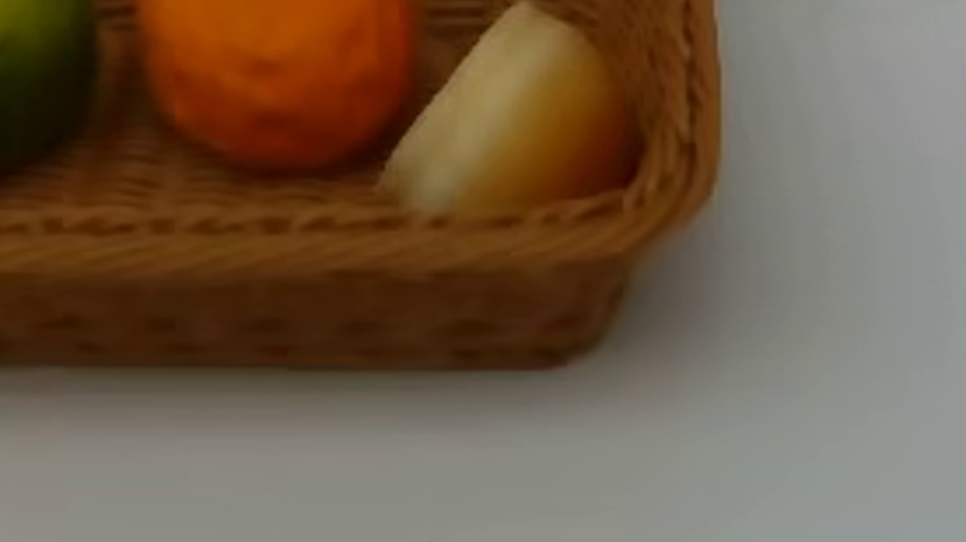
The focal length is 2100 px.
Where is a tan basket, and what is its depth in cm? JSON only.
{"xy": [131, 250], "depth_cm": 47.5}
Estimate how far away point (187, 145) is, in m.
0.585
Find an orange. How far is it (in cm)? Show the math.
Pixel: (281, 22)
Edge pixels: (141, 36), (414, 36)
Size in the image = 414 − 141 = 273 px
True size ≈ 7.0 cm
Depth = focal length × true size ÷ size in the image = 2100 × 7.0 ÷ 273 = 53.8 cm
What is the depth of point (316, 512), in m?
0.516
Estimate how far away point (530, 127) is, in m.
0.507
